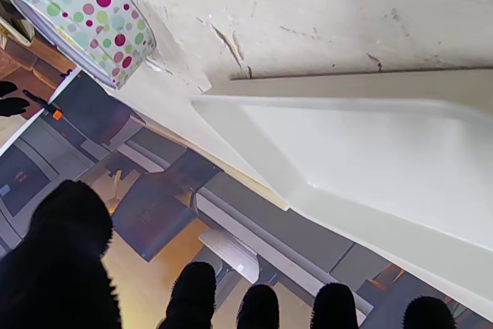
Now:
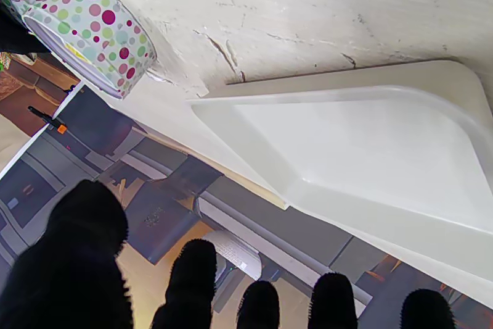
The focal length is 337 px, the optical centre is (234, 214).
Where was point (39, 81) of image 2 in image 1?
[37, 63]
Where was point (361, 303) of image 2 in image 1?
[362, 313]
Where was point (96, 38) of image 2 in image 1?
[89, 22]
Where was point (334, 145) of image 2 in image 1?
[347, 152]
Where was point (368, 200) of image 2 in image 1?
[377, 211]
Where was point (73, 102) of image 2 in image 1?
[70, 87]
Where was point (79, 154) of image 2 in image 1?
[75, 141]
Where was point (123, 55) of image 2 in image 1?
[119, 43]
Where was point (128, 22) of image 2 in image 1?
[125, 6]
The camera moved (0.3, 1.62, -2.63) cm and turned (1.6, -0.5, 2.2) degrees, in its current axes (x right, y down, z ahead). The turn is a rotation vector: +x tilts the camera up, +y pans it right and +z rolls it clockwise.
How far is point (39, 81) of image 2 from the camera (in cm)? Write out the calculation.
Match in image 1: (37, 63)
Lens distortion: small
With the camera's turn undone = (37, 63) rotated by (-1.6, 0.5, -2.2) degrees = (38, 82)
Disparity in x = 38 - 39 = -1 px, too small to triangulate
Estimated depth ~ 250.8 cm
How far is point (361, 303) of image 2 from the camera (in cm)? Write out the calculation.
Match in image 1: (362, 313)
Lens distortion: small
With the camera's turn undone = (362, 313) rotated by (-1.6, 0.5, -2.2) degrees = (370, 319)
Disparity in y = 319 - 303 = 16 px
Pixels from centre = 319 - 214 = 105 px
Depth = (focal length * move down - pixels from centre * move ahead) / disparity = (337 * 1.62 - 105 * (-2.63)) / 16 = (545.94 - (-276.15)) / 16 = 822.09 / 16 = 51.4 cm
